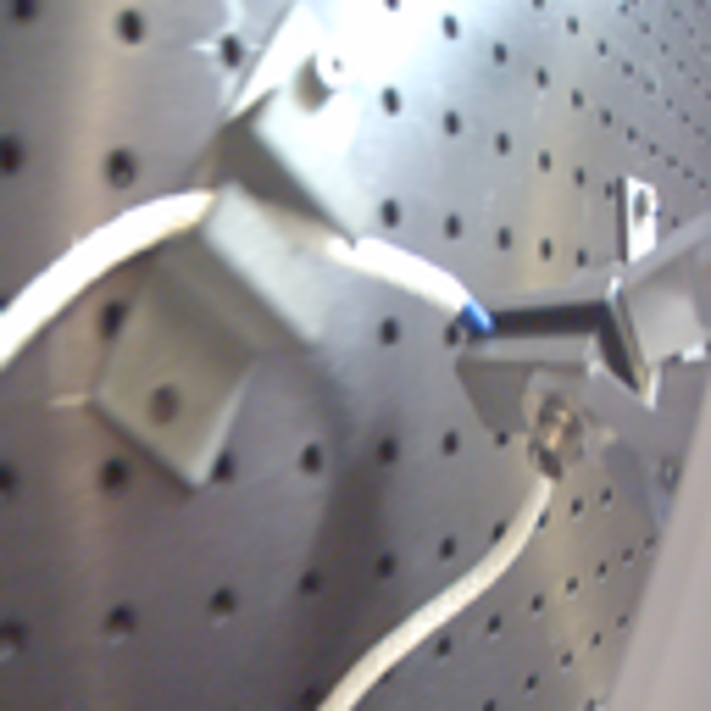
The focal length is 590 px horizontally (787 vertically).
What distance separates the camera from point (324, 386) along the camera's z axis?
149 mm

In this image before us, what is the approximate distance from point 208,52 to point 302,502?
86 mm

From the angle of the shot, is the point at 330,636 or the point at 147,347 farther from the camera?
the point at 330,636

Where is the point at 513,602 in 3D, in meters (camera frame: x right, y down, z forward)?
(0.055, 0.066, 0.199)

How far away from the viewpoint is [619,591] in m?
0.25

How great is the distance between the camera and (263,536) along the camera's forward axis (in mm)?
139

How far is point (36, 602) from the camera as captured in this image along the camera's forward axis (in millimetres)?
105

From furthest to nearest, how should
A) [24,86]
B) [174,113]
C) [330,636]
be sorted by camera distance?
1. [330,636]
2. [174,113]
3. [24,86]

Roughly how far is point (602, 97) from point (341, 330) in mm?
161

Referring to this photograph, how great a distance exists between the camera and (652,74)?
269 millimetres

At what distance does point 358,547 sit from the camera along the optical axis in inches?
6.16

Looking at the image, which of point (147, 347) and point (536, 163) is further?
point (536, 163)

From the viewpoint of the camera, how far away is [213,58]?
128 millimetres

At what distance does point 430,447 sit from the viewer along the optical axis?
172 millimetres

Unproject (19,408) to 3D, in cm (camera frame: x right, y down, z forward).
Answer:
(-6.9, 0.7, 10.4)

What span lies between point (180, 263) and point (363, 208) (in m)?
0.04

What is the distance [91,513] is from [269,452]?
1.75 inches

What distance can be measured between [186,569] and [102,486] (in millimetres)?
24

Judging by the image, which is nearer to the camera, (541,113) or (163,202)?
(163,202)

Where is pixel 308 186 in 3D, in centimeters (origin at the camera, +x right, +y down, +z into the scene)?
(-1.0, -2.6, 11.2)

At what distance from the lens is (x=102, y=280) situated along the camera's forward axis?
11.4 cm

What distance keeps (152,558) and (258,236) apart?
2.34 inches

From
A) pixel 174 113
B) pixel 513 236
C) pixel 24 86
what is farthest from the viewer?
pixel 513 236
